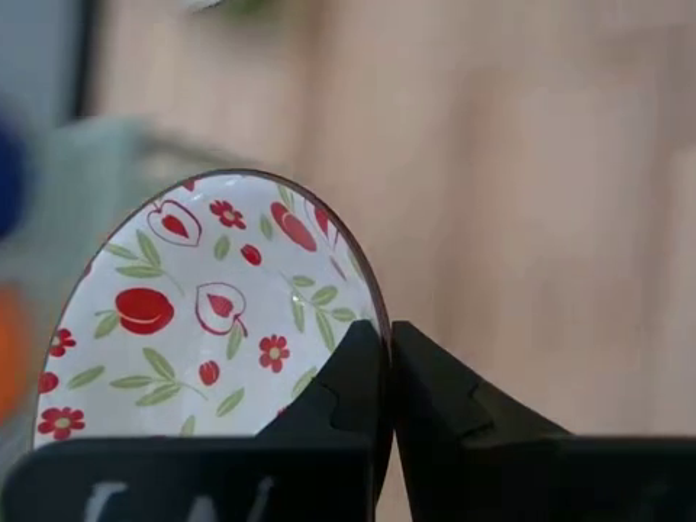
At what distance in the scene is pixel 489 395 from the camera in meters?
0.069

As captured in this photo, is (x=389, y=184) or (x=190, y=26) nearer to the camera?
(x=389, y=184)

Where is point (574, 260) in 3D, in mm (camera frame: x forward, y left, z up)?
(311, -150, 0)

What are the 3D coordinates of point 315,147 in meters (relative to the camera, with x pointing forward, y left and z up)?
(0.388, 0.027, 0.094)

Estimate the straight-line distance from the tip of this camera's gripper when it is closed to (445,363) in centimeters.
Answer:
3.0

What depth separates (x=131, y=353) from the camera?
0.148m

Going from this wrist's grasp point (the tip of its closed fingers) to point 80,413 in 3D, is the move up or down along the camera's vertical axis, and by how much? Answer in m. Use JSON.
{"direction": "down", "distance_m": 0.026}

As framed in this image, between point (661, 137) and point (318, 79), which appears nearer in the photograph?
point (661, 137)

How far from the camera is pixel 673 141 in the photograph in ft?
0.964

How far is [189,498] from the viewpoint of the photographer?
0.035m

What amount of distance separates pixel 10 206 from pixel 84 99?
258mm

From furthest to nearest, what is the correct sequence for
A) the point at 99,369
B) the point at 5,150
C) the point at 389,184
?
the point at 389,184 > the point at 5,150 > the point at 99,369

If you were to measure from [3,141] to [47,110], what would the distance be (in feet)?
0.885

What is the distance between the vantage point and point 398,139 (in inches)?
14.23

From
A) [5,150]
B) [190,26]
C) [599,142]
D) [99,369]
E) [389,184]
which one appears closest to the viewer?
[99,369]

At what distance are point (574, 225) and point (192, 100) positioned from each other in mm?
347

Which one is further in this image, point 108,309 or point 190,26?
point 190,26

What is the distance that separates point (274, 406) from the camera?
0.145m

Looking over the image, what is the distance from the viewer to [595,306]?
30.5 cm

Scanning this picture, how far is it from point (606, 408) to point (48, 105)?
58.8cm

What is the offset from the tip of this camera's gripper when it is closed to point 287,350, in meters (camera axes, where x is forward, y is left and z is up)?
(0.036, 0.028, -0.008)

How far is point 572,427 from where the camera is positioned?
1.007 feet

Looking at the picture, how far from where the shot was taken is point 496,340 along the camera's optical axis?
327 mm

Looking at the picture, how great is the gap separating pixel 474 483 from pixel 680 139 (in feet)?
1.064

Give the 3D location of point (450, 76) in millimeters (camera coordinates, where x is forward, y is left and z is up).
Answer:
(349, -76, 137)

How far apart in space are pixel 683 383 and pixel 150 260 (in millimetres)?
311

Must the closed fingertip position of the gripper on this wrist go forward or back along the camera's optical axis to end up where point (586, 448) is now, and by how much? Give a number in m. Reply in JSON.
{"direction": "back", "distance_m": 0.074}
